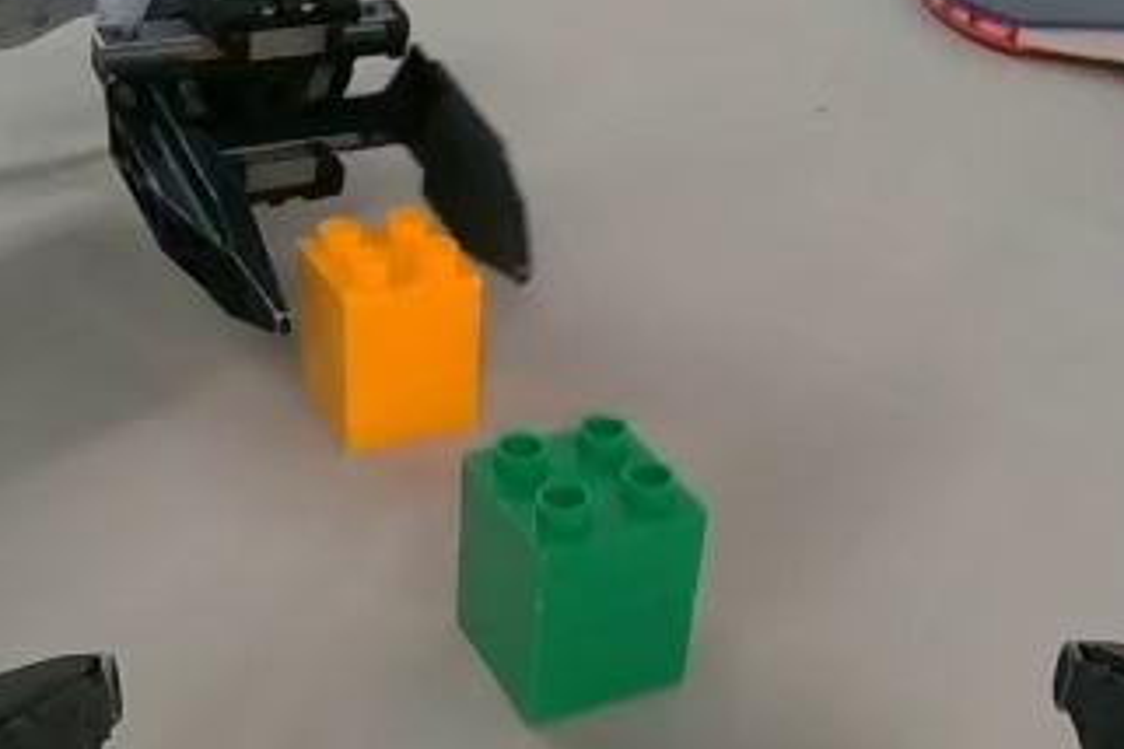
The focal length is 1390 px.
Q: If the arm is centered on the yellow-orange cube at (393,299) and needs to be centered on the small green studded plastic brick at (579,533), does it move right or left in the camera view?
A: right
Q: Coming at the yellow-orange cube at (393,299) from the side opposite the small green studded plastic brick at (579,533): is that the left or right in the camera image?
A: left
